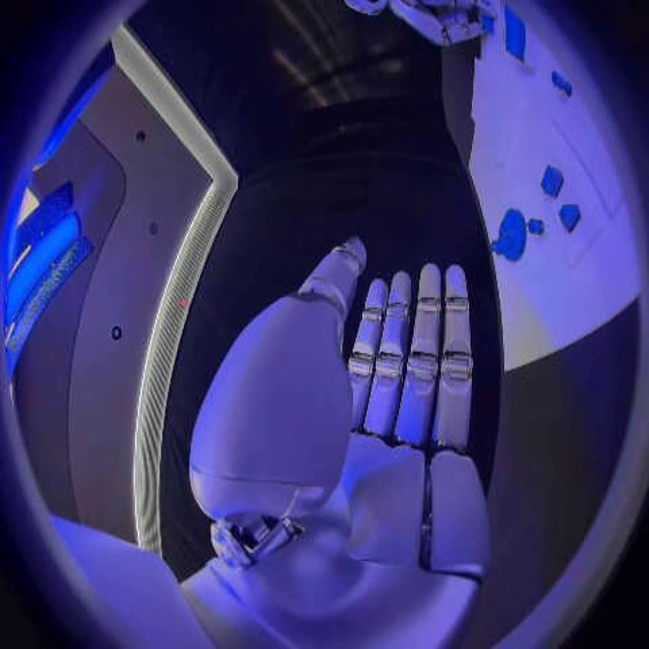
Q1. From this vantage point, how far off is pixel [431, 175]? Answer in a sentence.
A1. The camera sees pixel [431, 175] at a depth of 62.6 centimetres.

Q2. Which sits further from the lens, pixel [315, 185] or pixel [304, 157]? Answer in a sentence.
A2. Between pixel [304, 157] and pixel [315, 185], the more distant from the lens is pixel [304, 157].

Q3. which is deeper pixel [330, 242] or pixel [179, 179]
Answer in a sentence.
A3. Measured from the camera, the farther of pixel [330, 242] and pixel [179, 179] is pixel [179, 179].

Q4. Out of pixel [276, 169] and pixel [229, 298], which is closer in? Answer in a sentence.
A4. Of the two, pixel [276, 169] and pixel [229, 298], the one nearest the camera is pixel [229, 298].

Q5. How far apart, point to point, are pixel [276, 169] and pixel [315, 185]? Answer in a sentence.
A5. Between pixel [276, 169] and pixel [315, 185], the distance is 52.5 centimetres.

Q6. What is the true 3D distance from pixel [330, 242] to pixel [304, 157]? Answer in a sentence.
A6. Between pixel [330, 242] and pixel [304, 157], the distance is 72.4 centimetres.

